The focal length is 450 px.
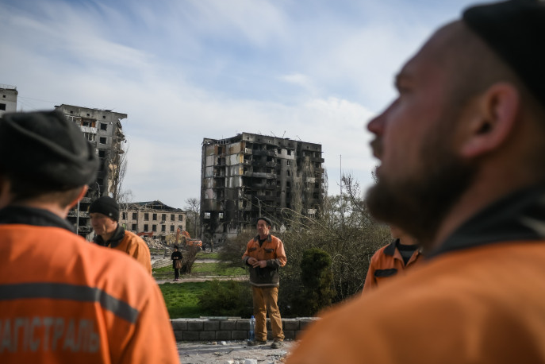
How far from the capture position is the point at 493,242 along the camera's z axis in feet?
2.47

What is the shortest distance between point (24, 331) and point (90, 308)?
0.23m

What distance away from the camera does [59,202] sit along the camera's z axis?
76.5 inches

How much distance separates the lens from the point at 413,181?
0.96 meters

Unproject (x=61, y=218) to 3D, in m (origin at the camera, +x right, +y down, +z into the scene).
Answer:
(-0.89, 0.15, 1.89)

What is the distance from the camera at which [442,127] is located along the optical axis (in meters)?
0.93

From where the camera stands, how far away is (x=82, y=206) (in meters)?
76.5

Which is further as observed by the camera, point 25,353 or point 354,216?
point 354,216

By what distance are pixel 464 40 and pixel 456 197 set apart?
34 cm

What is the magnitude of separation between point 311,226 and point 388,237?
2.58 metres

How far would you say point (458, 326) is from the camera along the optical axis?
65 cm

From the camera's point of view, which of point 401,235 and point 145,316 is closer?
point 145,316

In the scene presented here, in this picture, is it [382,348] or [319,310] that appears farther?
[319,310]

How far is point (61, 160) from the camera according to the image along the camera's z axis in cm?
189

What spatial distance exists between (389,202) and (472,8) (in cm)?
46

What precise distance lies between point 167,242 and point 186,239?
105 ft

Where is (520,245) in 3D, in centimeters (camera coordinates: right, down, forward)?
(41, 11, 74)

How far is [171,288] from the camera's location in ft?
64.3

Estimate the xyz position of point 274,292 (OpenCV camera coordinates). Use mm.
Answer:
(35, 2408, 9787)

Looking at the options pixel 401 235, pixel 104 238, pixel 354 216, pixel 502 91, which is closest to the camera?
pixel 502 91

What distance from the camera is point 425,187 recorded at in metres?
0.94

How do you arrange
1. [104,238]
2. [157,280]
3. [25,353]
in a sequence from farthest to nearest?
[157,280] > [104,238] > [25,353]

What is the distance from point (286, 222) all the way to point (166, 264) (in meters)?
24.7
